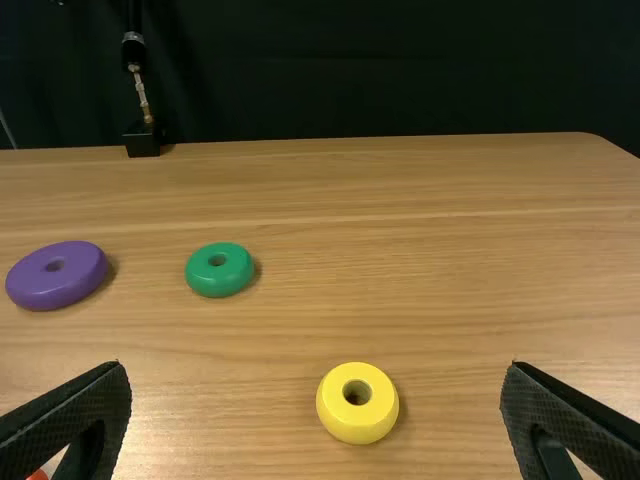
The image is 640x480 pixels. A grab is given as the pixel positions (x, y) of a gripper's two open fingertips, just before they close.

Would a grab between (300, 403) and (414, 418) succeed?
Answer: Yes

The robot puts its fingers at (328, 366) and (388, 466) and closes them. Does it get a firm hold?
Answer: Yes

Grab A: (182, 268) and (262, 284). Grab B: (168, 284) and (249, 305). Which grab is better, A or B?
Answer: A

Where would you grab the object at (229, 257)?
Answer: [[175, 285], [265, 266]]

